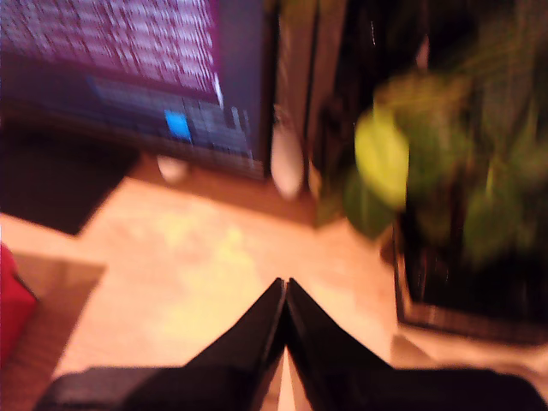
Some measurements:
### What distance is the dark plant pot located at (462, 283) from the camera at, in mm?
341 mm.

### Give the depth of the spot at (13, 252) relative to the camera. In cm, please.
36.9 cm.

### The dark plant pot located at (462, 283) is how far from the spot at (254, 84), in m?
0.250 m.

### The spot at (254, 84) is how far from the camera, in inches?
9.0 in.

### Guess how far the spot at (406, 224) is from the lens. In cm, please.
31.6 cm.

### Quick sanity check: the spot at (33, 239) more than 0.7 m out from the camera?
No.

